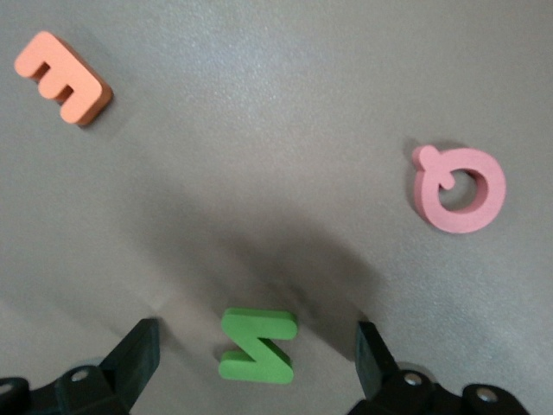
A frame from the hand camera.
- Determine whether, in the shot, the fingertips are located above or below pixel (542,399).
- above
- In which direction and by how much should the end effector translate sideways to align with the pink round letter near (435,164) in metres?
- 0.070 m to the right
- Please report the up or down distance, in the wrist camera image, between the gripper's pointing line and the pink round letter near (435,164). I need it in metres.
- 0.083 m up
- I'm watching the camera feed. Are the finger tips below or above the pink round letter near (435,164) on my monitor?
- below
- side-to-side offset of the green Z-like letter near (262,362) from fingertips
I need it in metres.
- 0.003 m to the right
